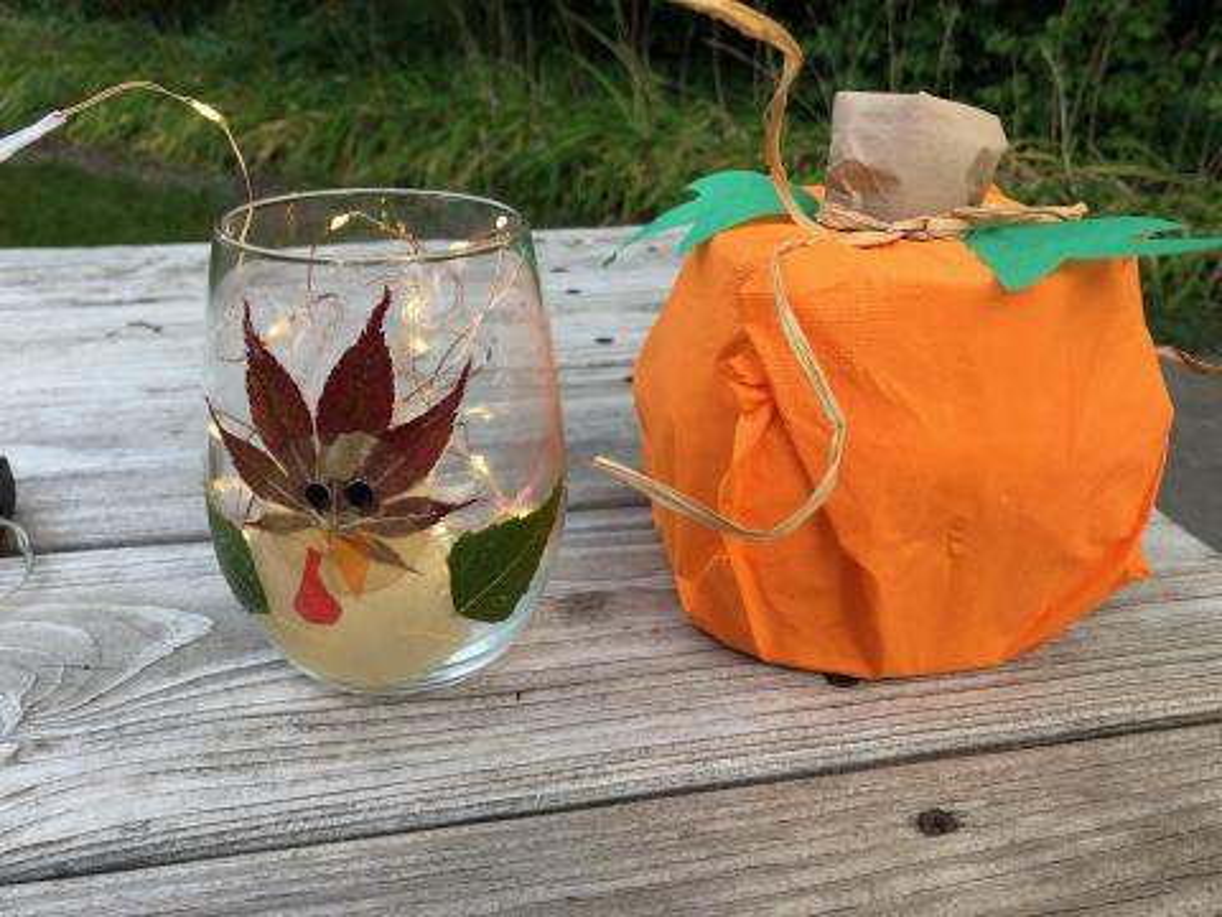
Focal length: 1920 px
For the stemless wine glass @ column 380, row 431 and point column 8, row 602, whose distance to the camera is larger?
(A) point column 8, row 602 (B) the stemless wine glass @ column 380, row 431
A

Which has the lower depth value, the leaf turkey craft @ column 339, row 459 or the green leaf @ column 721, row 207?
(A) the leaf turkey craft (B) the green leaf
A

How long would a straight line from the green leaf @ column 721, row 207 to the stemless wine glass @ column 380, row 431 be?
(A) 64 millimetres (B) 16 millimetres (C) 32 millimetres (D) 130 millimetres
D

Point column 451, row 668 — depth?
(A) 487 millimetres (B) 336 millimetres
A

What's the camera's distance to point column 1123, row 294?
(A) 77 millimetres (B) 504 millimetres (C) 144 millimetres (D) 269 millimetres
B

